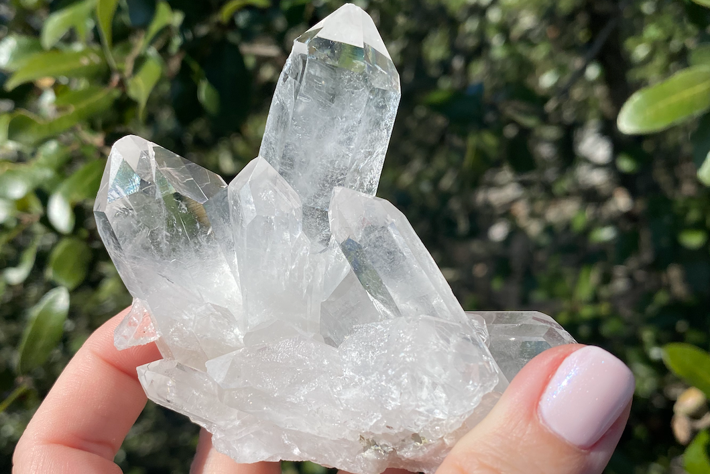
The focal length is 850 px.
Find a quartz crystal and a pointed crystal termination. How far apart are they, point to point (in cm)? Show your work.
Quartz crystal: pixel (304, 280), depth ≈ 15.7 cm
Pointed crystal termination: pixel (333, 112), depth ≈ 15.3 cm
Gap across the image ≈ 3.1 cm
Depth gap = 15.7 - 15.3 = 0.4 cm
Straight-line distance = √(gap across the image² + depth gap²) = √(3.1² + 0.4²) = 3.1 cm
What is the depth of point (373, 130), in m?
0.155
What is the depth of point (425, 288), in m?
0.150
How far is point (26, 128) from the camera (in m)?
0.204
